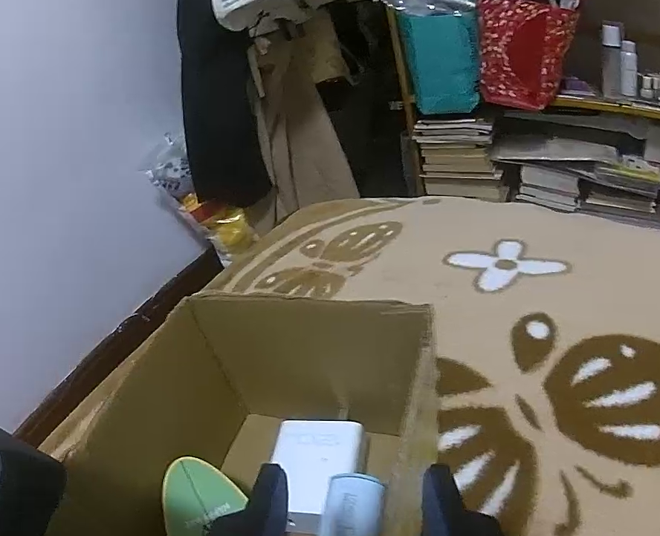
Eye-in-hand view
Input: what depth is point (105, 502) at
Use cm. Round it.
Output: 19 centimetres
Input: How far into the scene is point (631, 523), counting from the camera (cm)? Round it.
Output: 18 centimetres
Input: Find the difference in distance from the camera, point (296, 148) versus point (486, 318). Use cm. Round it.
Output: 81 centimetres
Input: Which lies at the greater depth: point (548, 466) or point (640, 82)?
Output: Point (640, 82)
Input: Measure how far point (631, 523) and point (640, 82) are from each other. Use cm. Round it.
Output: 107 centimetres
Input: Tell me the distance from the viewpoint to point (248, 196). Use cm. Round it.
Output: 116 centimetres
